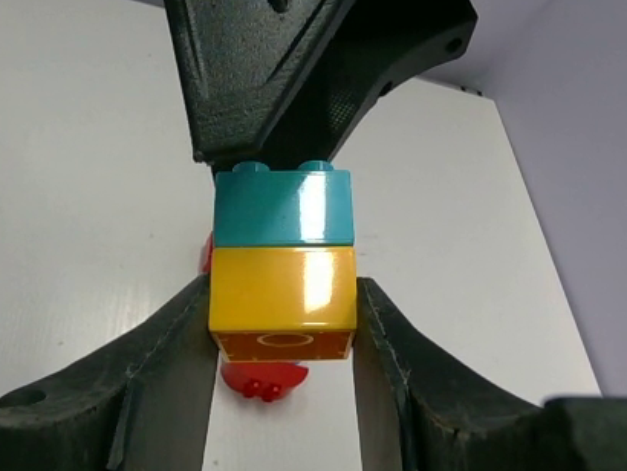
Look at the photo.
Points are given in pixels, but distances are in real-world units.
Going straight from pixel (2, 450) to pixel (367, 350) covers 7 cm.
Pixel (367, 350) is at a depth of 11 cm.
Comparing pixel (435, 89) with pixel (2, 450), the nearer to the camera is pixel (2, 450).
